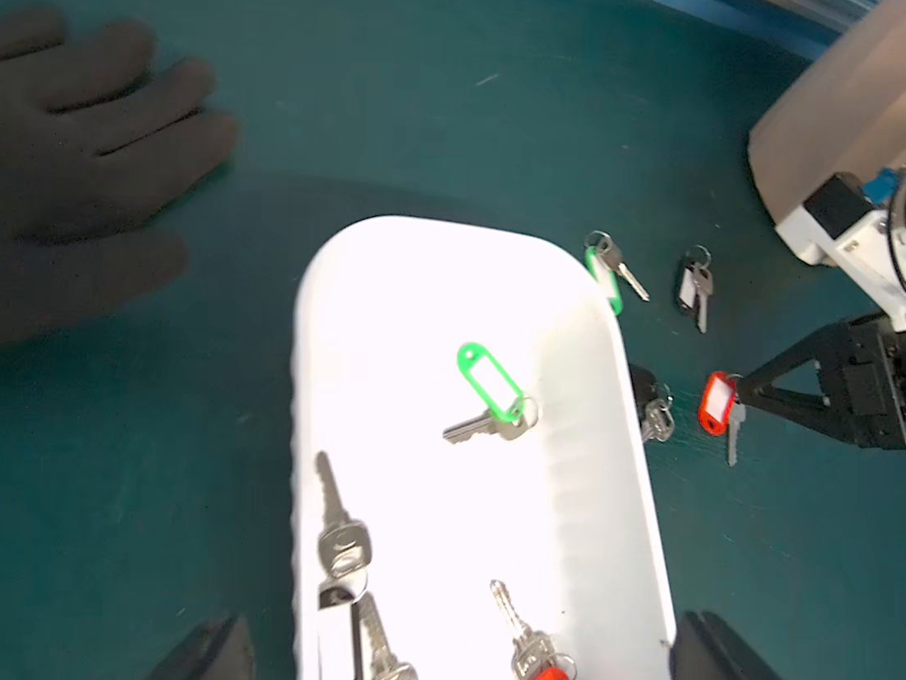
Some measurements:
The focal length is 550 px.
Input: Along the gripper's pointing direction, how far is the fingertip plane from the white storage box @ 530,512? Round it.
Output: Around 15 cm.
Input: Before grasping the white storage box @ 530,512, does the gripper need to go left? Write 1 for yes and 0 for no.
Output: 0
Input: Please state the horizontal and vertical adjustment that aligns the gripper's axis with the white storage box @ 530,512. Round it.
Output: Right 3 cm, down 13 cm.
